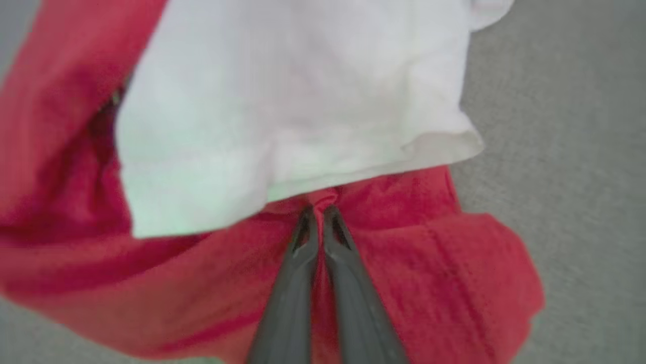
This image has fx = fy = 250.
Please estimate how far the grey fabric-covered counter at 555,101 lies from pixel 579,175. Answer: 0.040 m
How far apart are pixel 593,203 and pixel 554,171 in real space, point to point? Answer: 0.024 m
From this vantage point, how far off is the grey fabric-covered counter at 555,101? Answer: 0.121 m
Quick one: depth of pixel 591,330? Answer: 0.101 m
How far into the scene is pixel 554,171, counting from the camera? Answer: 0.114 m
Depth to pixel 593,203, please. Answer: 0.111 m
